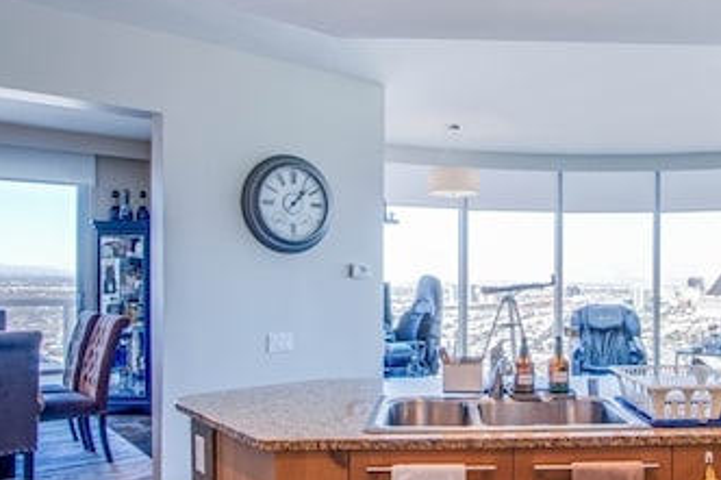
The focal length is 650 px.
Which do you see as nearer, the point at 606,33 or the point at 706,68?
the point at 606,33

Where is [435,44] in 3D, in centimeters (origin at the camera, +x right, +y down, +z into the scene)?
(45, -111, 375)

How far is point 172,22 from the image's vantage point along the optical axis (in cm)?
375

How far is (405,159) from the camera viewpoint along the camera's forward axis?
703 centimetres

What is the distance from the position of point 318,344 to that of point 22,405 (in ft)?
5.34

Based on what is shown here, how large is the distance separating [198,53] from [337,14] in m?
1.66

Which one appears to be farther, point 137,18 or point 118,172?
point 118,172

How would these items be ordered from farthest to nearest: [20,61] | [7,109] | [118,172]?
[118,172], [7,109], [20,61]

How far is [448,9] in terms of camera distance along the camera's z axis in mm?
2453

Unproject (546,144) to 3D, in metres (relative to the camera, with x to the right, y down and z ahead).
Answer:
(1.96, -1.00, 6.62)

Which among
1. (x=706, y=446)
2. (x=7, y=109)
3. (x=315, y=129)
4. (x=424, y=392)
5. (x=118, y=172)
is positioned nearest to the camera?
(x=706, y=446)

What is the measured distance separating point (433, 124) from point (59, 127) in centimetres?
345

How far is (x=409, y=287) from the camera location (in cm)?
763

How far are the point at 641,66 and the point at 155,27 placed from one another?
285cm

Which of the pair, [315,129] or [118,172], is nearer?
[315,129]

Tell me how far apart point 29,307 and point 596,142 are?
579 cm

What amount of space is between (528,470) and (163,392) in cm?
254

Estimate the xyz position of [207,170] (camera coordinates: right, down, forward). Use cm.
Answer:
(-85, -39, 402)

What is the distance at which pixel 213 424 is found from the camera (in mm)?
2115

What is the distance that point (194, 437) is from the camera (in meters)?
2.31

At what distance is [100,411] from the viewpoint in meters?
4.91

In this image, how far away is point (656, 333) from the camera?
7.00 meters

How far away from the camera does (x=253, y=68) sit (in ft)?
13.7
